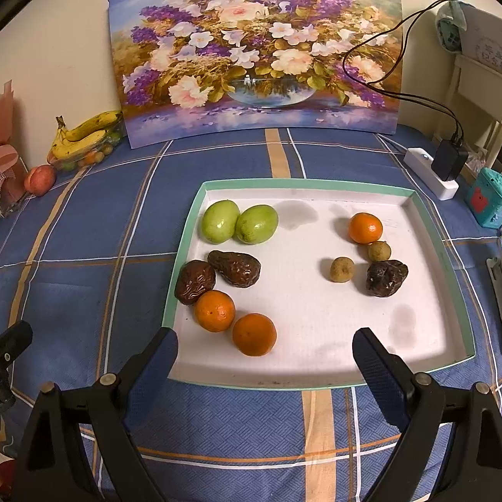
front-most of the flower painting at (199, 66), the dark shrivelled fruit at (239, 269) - The dark shrivelled fruit.
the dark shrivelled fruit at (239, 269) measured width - 30 millimetres.
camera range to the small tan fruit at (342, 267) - 215 millimetres.
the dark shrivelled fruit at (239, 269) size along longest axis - 45 millimetres.
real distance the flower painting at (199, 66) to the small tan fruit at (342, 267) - 428 millimetres.
